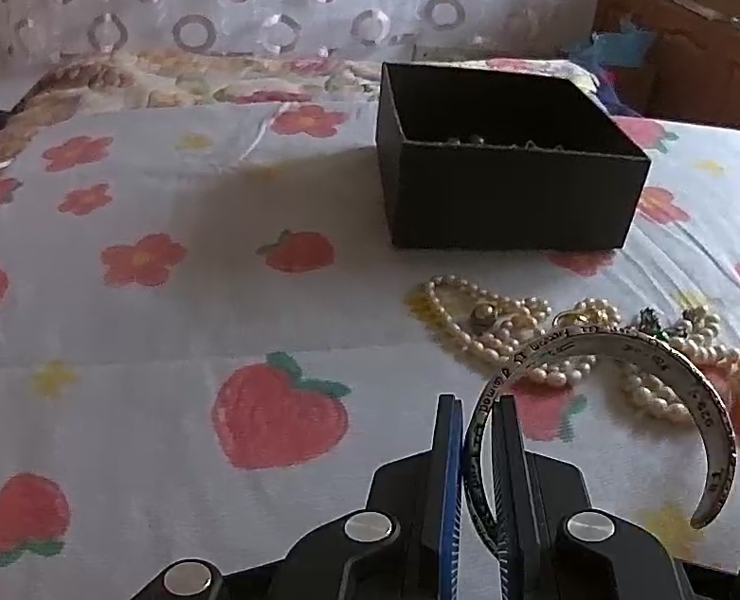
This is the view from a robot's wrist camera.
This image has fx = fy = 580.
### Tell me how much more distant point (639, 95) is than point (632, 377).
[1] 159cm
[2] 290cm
[1]

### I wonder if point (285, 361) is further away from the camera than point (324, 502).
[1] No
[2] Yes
[2]

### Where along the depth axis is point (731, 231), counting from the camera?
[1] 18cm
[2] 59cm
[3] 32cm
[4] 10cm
[3]

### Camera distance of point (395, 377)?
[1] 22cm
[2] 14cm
[1]

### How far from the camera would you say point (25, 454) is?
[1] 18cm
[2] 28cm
[1]

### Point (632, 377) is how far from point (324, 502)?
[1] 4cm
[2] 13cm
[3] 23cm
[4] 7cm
[2]

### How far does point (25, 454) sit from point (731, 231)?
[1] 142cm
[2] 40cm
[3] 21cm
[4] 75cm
[2]

